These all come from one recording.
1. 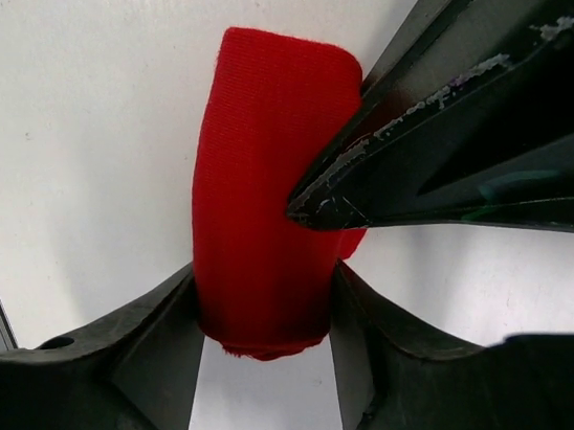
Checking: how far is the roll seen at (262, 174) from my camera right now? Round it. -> It's about 11 cm away.
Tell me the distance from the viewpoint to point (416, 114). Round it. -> Point (416, 114) sits about 8 cm away.
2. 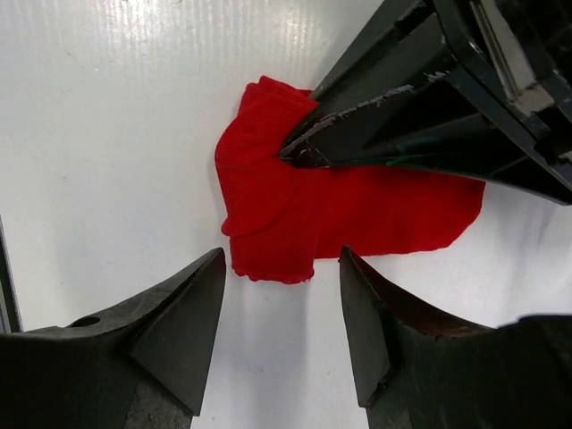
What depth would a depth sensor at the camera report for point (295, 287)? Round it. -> About 20 cm from the camera.
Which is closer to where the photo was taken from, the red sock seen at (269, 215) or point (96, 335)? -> Point (96, 335) is closer.
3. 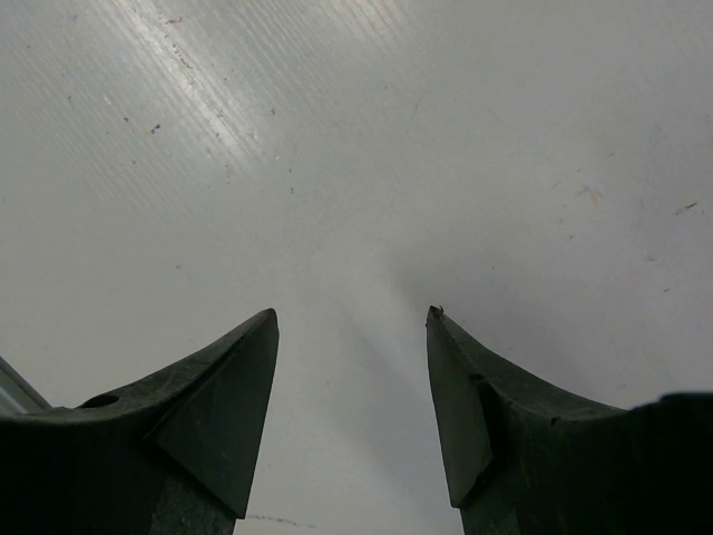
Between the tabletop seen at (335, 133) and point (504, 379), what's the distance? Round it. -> Roughly 16 cm in a straight line.
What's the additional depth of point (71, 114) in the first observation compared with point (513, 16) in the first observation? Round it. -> About 7 cm further away.
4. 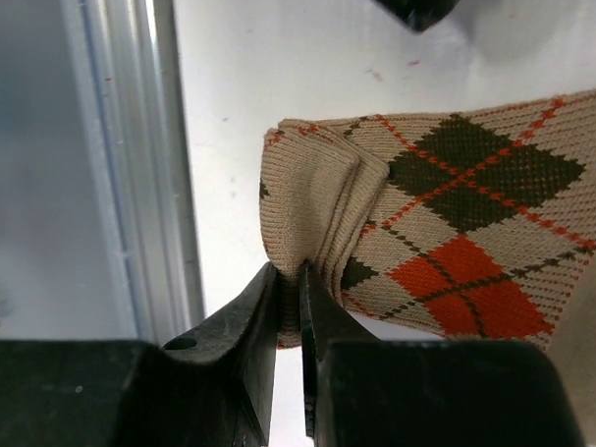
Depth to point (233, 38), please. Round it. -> Its depth is about 17 cm.
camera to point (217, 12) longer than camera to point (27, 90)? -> No.
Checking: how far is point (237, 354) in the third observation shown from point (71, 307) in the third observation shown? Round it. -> Looks like 21 cm.
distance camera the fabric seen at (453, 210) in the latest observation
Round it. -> The depth is 12 cm.
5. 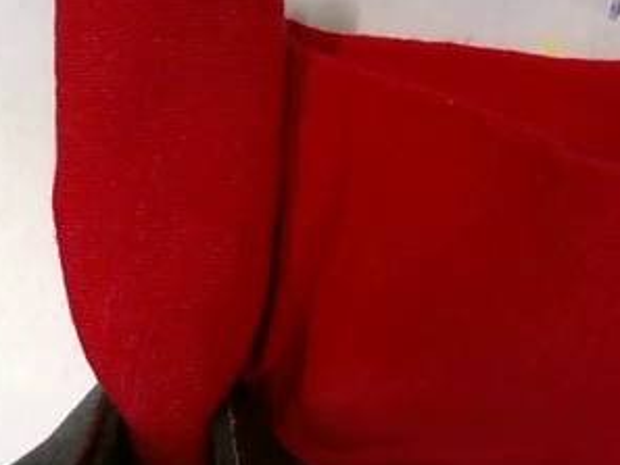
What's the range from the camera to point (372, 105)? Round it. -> The depth is 12 cm.
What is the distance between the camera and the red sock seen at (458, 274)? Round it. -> I'd say 12 cm.
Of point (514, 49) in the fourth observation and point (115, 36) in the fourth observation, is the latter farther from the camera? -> Yes.
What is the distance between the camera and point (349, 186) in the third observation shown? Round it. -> Depth: 23 cm.
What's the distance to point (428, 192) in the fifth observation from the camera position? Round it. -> It's 12 cm away.
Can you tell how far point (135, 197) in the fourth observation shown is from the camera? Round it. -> The depth is 25 cm.
